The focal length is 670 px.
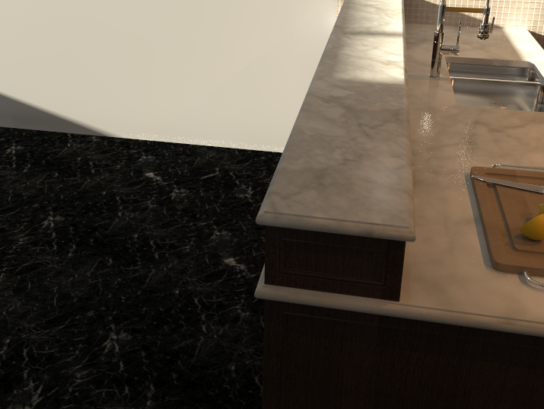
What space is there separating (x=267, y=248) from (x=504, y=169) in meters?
0.93

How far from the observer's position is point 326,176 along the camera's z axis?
159 cm

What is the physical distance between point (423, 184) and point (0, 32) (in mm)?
3529

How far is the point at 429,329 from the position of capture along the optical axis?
1.51 m

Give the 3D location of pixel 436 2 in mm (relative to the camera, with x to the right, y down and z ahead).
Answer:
(963, -1176, 3864)

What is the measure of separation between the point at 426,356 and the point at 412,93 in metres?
1.45

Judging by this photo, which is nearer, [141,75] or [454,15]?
[454,15]

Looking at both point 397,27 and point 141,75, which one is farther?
point 141,75

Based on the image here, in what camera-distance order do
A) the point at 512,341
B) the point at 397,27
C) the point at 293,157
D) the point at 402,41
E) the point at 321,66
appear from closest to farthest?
1. the point at 512,341
2. the point at 293,157
3. the point at 321,66
4. the point at 402,41
5. the point at 397,27

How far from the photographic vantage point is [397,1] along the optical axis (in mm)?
3585

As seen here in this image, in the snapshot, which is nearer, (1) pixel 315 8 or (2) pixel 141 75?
(1) pixel 315 8

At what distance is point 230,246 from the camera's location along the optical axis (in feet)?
11.2

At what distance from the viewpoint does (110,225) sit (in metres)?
3.55

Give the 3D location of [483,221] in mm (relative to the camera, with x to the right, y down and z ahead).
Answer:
(539, 40, 1761)

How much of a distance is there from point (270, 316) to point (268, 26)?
9.40 feet

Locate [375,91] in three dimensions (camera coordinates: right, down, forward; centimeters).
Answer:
(34, -37, 217)

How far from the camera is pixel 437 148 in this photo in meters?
2.24

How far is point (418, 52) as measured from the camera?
3.35 m

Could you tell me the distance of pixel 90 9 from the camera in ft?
13.9

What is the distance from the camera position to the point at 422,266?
160cm

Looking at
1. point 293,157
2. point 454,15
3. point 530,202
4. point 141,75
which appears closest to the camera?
point 293,157

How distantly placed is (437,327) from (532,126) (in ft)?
4.05

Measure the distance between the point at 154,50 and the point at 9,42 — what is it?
3.45 feet
